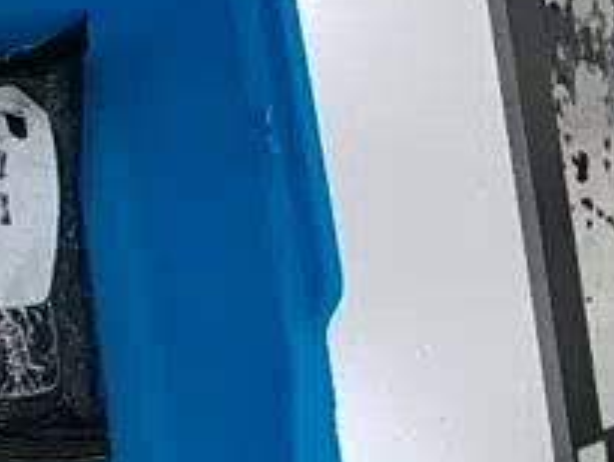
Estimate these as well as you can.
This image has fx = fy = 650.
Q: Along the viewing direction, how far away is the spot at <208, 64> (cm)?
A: 18.2 cm
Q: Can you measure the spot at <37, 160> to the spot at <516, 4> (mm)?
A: 1662 mm
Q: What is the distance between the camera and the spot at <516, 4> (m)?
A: 1.662 m
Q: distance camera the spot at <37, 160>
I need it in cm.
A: 18.1 cm
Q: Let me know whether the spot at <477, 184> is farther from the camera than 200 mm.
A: Yes
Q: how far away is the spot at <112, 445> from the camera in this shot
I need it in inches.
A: 8.2 in
